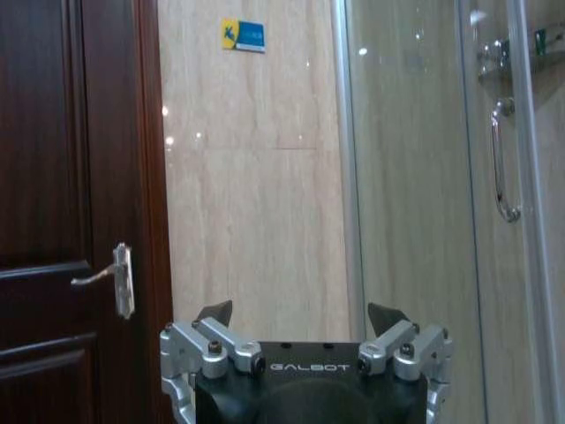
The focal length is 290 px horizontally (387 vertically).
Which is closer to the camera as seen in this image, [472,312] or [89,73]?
[472,312]

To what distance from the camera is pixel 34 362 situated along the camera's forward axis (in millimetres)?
673

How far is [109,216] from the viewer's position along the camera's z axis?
2.418 feet

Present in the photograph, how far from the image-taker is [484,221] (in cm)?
51.5

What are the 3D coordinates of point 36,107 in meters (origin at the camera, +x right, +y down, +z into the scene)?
(-0.608, -0.189, 0.691)

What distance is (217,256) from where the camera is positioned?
2.411 feet

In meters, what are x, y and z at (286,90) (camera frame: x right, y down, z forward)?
(-0.005, -0.261, 0.824)

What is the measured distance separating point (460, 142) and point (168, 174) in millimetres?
644

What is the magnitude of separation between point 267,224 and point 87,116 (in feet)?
1.652

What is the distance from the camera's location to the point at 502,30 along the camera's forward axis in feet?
1.646

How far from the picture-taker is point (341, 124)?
86.9 cm

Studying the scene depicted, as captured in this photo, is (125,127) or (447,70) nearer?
(447,70)

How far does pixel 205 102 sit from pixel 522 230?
699mm

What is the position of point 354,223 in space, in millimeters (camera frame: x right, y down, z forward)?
(193, 23, 841)

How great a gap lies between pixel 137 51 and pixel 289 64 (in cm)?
39.2

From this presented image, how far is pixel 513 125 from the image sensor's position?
1.602ft

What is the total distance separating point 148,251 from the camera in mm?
666

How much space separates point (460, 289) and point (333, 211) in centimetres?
37.6

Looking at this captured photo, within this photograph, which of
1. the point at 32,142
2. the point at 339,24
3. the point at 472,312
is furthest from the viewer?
the point at 339,24

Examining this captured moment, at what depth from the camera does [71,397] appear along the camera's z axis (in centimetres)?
69.4

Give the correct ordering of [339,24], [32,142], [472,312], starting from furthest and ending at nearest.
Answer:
[339,24] > [32,142] > [472,312]

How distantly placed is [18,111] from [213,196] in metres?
0.475
